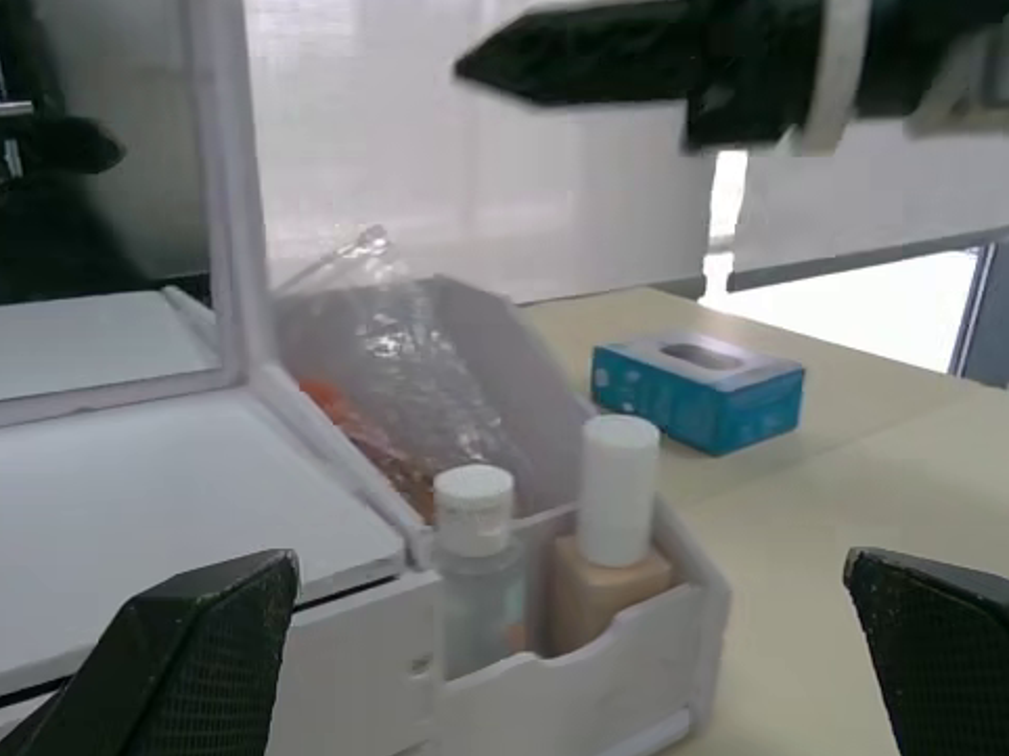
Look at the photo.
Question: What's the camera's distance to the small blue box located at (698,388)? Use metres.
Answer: From where the picture was taken, the small blue box located at (698,388) is about 0.523 metres away.

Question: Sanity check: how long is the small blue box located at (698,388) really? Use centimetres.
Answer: The object referred to as the small blue box located at (698,388) is roughly 14.9 centimetres long.

